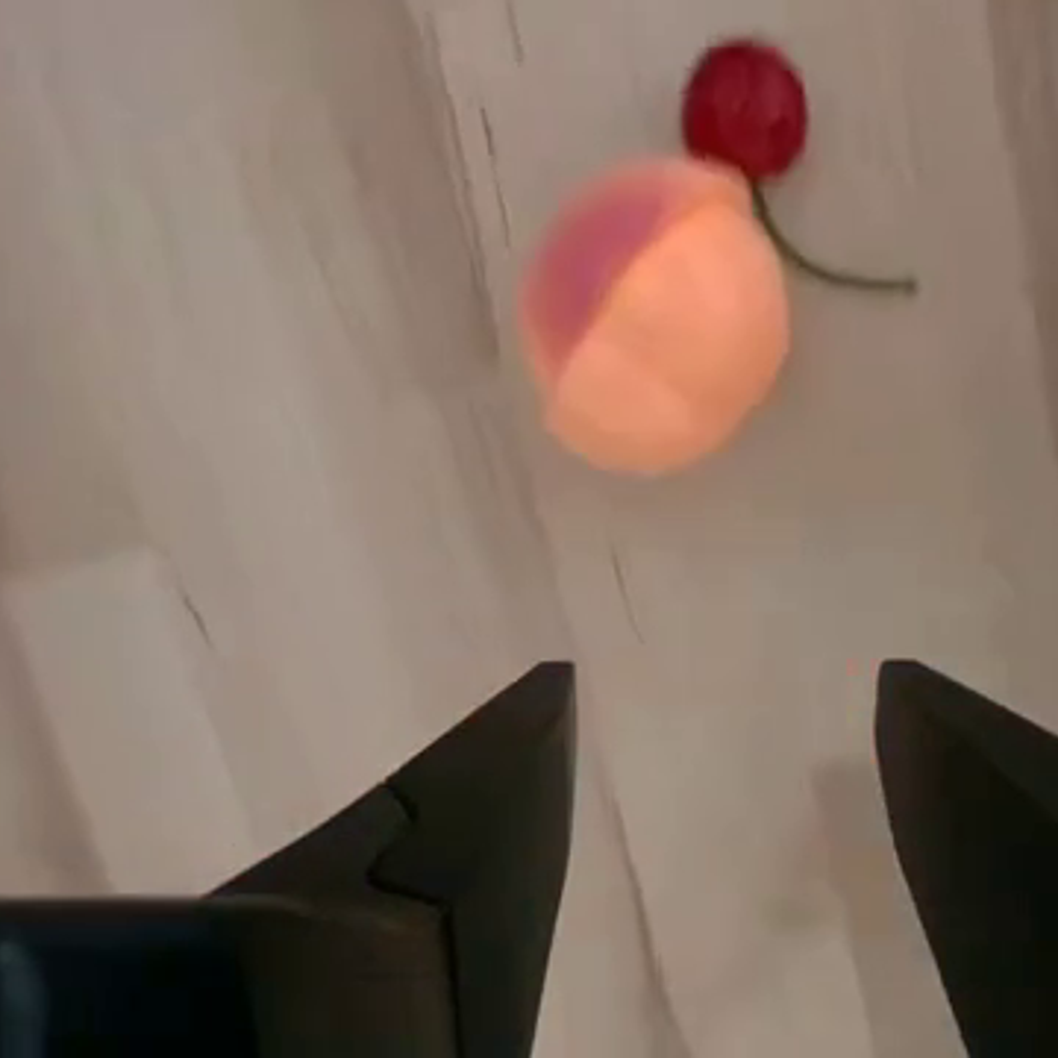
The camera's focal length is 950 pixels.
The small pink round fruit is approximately 4.8 cm in width.
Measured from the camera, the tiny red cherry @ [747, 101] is 17.5 cm away.
